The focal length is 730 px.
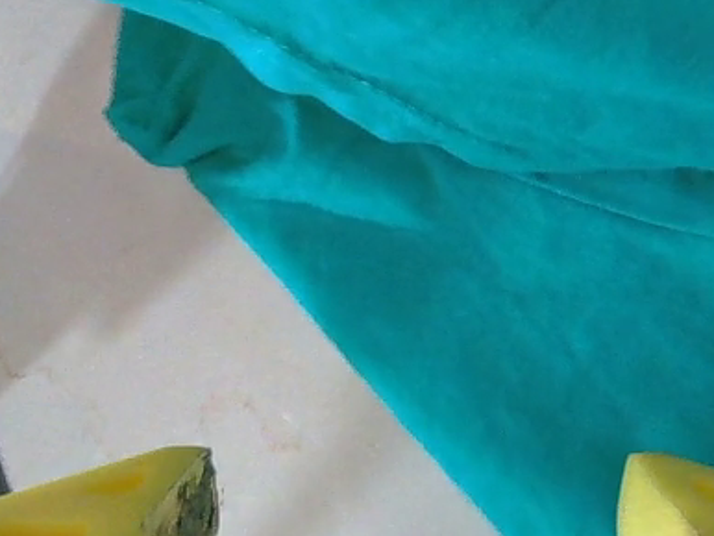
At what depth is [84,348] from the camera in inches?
9.24

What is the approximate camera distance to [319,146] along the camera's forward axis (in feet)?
0.538

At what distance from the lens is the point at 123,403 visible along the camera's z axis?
219 mm

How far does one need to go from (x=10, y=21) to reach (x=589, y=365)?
265mm

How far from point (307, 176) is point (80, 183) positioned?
0.112 meters

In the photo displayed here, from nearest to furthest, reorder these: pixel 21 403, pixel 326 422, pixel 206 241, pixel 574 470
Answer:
pixel 574 470 < pixel 326 422 < pixel 206 241 < pixel 21 403

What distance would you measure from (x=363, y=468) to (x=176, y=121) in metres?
0.102

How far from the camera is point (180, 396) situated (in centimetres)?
20.4

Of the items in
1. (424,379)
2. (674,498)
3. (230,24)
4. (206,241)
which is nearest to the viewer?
(674,498)

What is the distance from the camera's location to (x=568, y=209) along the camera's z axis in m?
0.134

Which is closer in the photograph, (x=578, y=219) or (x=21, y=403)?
(x=578, y=219)

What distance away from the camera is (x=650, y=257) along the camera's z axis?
12.4cm

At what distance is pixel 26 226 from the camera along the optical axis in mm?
264

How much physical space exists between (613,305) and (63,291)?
183 millimetres

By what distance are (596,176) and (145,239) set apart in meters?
0.142

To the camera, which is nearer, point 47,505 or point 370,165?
point 47,505

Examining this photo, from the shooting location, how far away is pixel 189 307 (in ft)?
0.671

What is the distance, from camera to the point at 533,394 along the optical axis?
0.448 feet

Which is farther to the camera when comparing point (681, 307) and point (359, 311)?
point (359, 311)

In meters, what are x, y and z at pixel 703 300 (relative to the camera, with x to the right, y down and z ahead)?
(0.058, 0.005, 0.118)

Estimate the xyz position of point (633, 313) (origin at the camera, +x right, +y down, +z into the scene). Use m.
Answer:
(0.049, 0.008, 0.126)

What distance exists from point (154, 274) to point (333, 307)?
75mm

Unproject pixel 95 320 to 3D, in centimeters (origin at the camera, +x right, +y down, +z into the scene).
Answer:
(-8.0, 1.6, 23.2)
